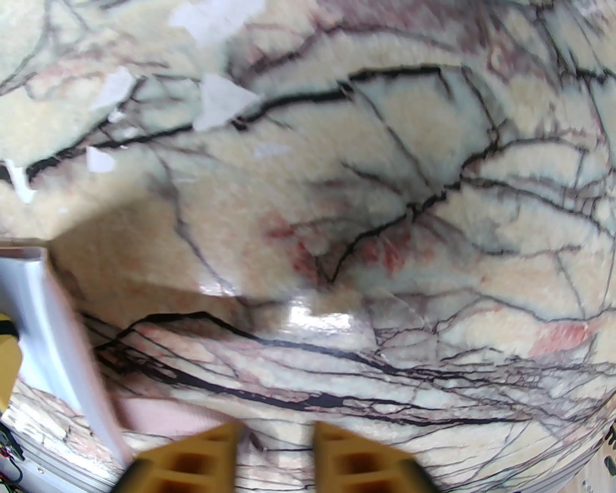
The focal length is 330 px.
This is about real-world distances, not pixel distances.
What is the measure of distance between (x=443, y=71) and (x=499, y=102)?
0.03 metres

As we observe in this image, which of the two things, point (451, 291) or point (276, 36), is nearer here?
point (276, 36)

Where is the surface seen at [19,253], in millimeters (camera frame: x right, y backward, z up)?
(-138, -128, -3)

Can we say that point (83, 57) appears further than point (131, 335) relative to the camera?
No

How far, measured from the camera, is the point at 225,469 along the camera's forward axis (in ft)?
0.21

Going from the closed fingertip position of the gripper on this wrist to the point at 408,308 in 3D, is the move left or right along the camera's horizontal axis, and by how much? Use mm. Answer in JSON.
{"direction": "right", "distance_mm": 51}

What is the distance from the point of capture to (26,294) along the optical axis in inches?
5.07

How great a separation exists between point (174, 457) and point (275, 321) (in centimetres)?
7.3

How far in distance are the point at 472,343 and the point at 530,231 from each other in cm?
5.9

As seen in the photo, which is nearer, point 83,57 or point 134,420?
point 83,57

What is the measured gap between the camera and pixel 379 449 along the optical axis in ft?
0.21

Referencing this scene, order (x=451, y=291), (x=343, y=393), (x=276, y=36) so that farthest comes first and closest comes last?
(x=343, y=393), (x=451, y=291), (x=276, y=36)

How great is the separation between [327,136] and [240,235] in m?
0.05

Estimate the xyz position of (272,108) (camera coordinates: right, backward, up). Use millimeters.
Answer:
(-2, -103, 48)

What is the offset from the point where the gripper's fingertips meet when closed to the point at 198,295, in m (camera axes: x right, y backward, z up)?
(-0.035, -0.038, 0.030)

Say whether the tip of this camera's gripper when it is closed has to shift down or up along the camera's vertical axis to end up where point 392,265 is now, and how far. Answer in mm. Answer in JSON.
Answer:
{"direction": "up", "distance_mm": 42}

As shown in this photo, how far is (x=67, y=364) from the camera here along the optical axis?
14.0 centimetres

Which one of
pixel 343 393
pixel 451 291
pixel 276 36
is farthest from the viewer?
pixel 343 393

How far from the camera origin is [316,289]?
123mm

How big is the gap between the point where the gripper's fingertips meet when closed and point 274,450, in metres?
0.10

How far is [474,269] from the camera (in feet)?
0.38

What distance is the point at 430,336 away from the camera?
0.13 m

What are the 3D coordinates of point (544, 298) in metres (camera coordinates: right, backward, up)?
(0.134, -0.116, -0.025)

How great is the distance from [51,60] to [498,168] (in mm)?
201

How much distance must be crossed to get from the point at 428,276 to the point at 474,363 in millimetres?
61

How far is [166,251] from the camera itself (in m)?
0.12

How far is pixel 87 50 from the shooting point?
98 millimetres
